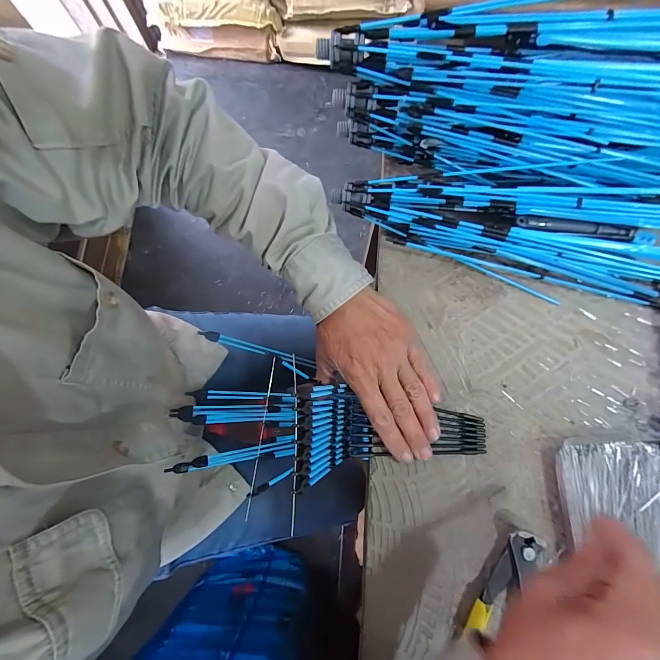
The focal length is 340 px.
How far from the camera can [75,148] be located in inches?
8.20

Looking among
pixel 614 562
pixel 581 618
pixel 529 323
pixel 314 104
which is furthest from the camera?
pixel 314 104

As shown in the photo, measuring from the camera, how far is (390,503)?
0.290 meters

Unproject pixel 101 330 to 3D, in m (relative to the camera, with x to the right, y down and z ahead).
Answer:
(-0.151, 0.000, 0.227)

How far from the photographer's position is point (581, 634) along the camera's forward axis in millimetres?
171

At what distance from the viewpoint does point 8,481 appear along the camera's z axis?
0.156m

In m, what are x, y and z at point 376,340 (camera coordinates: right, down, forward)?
(0.038, 0.008, 0.285)

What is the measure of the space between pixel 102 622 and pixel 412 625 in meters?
0.224

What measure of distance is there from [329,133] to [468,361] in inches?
45.72

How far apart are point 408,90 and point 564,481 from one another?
0.335 metres

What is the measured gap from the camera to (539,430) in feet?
0.988

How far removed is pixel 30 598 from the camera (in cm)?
17.7

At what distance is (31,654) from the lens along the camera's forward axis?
6.34 inches

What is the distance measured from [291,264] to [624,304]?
0.313 m

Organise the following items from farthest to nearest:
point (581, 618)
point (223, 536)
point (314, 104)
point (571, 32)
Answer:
point (314, 104), point (223, 536), point (571, 32), point (581, 618)

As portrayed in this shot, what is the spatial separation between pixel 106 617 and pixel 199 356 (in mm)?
323

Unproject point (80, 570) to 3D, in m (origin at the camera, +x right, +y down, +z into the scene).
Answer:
(-0.146, 0.141, 0.201)

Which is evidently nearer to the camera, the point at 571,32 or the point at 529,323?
the point at 571,32

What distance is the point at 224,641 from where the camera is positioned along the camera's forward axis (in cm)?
62.9

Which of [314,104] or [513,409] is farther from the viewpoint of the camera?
[314,104]

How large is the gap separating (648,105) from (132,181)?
388mm

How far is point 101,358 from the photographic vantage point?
233 mm
